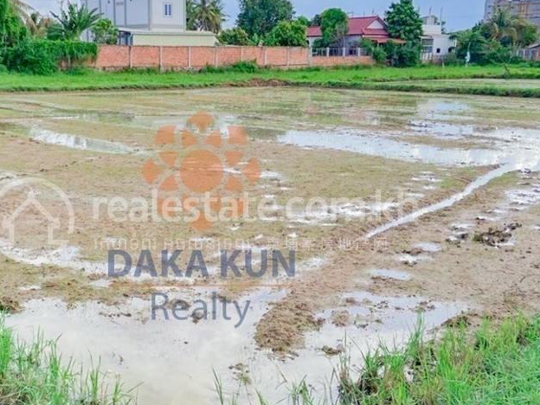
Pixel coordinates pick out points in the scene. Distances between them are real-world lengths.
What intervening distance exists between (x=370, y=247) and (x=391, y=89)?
807 inches

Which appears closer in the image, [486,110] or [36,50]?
[486,110]

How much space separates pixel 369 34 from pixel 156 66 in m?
18.2

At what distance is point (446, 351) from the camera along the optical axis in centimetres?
347

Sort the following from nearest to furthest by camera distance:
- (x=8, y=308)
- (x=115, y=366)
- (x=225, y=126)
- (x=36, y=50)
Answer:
(x=115, y=366)
(x=8, y=308)
(x=225, y=126)
(x=36, y=50)

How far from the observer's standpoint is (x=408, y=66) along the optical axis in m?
38.4

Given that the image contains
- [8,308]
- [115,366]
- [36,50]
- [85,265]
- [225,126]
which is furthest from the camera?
[36,50]

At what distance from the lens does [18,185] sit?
7.63 meters

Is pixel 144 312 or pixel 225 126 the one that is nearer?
pixel 144 312

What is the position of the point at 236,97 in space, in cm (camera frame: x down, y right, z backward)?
(-365, -118, -2205)

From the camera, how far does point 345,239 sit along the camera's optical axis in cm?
603

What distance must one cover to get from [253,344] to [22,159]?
261 inches

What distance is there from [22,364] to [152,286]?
5.56 ft

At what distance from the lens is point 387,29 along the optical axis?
134 feet

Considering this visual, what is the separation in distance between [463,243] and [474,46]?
38443 mm

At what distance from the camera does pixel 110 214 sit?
21.4 feet

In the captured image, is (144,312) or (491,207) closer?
(144,312)

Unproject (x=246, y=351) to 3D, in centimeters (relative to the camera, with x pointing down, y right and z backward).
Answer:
(91, -15, -382)

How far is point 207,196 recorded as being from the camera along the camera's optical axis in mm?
7410

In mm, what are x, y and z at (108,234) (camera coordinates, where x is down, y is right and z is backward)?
(307, -1531, -5864)

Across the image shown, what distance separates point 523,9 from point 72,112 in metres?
58.6

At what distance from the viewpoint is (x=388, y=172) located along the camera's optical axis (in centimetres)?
922

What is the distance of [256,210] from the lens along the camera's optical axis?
22.6 ft
